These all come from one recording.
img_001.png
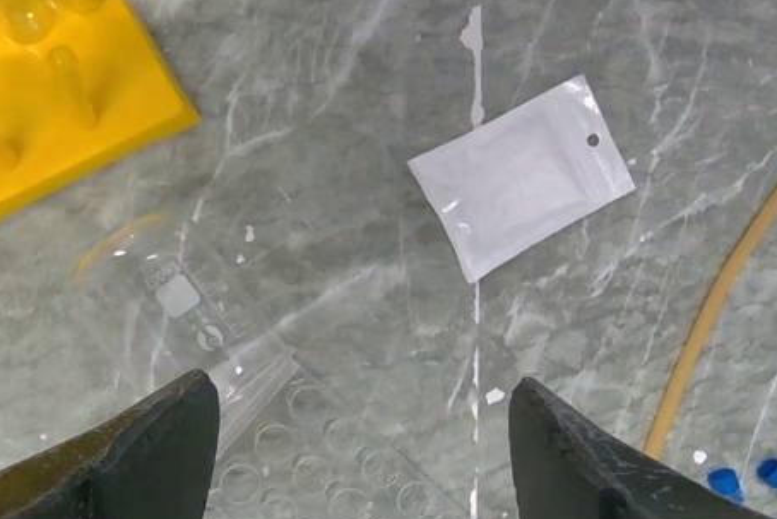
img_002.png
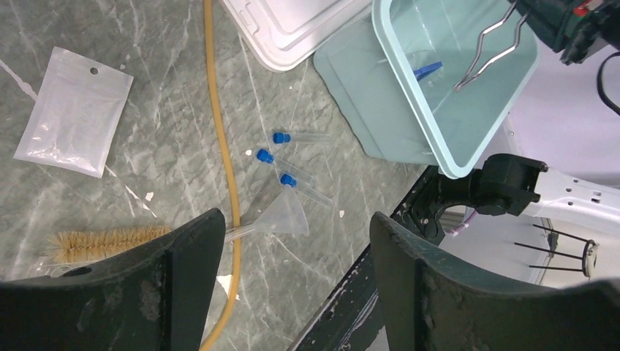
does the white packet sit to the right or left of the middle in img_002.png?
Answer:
left
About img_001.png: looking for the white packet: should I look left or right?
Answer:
right
